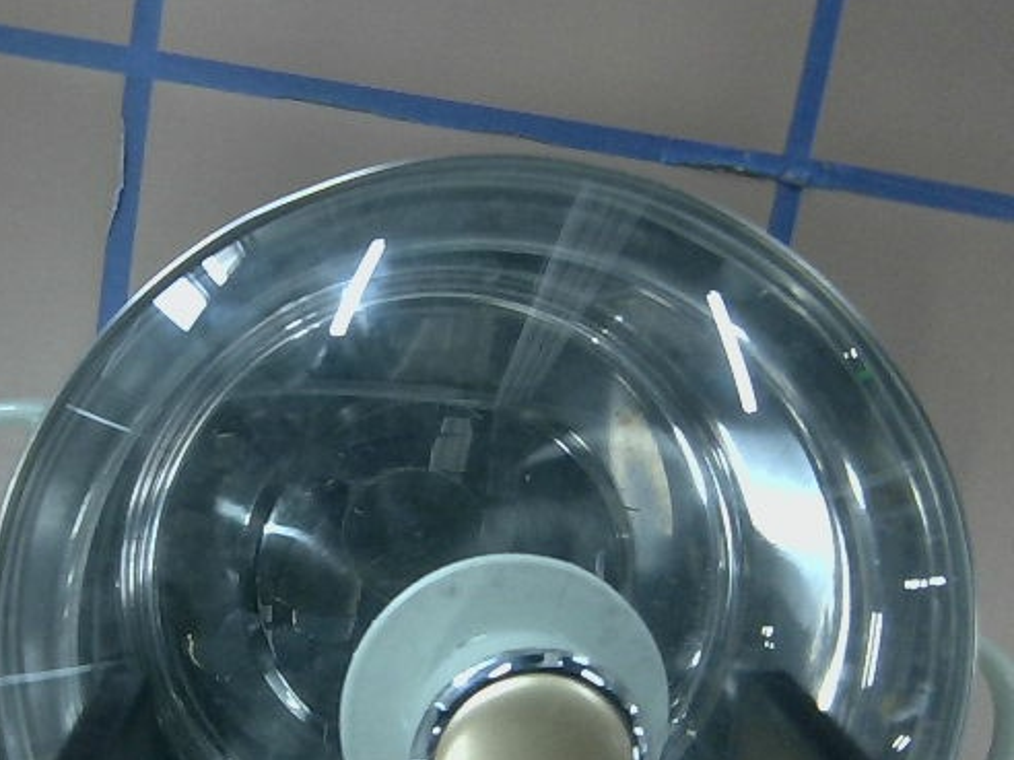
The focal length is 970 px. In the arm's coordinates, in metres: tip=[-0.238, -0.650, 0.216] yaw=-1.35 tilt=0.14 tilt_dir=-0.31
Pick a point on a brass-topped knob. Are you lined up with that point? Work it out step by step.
Brass-topped knob: pixel (530, 750)
Where the gripper would land: (426, 661)
Offset right in the image: about 0.018 m
Offset up in the image: about -0.013 m
Image right, in the arm's axes = (cos(yaw), sin(yaw)) = (cos(-1.35), sin(-1.35)) = (0.219, -0.976)
Image up, in the arm's axes = (-sin(yaw), cos(yaw)) = (0.976, 0.219)
Move = offset right * image right + offset up * image up = 0.018 * (0.219, -0.976) + (-0.013) * (0.976, 0.219) = (-0.009, -0.020) m
New position = tip + move = (-0.238, -0.650) + (-0.009, -0.020) = (-0.247, -0.670) m
Length of the move = sqrt((-0.009)^2 + (-0.020)^2) = 0.022 m
Lined up (within 0.02 m)? 0.022 >= 0.02, so no
